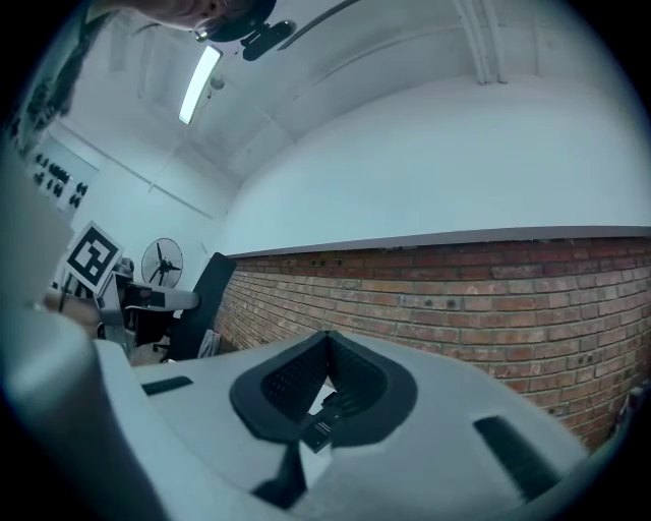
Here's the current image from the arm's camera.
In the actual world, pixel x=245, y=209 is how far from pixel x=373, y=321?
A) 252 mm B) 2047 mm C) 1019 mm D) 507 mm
B
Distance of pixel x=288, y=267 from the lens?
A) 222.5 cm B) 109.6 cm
B
